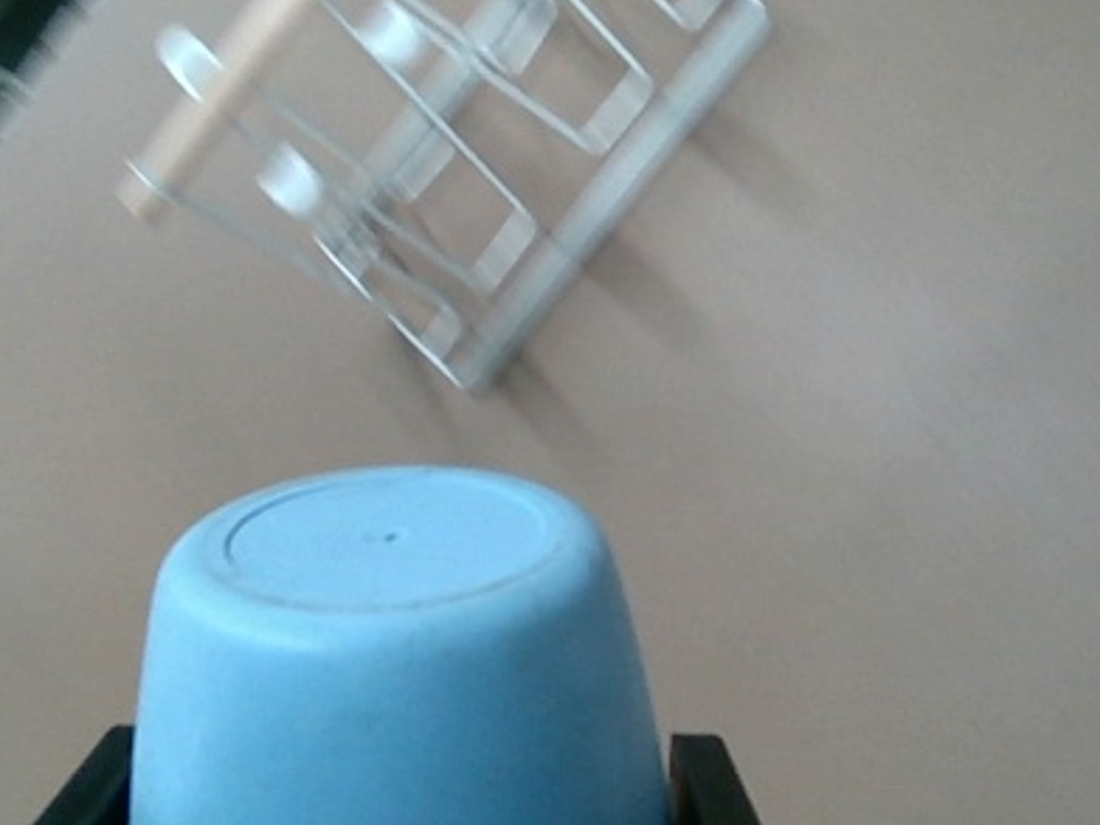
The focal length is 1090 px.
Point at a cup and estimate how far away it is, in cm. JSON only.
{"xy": [403, 803], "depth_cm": 11.9}
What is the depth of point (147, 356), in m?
0.674
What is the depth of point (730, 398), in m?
0.467
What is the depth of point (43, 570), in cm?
67.9
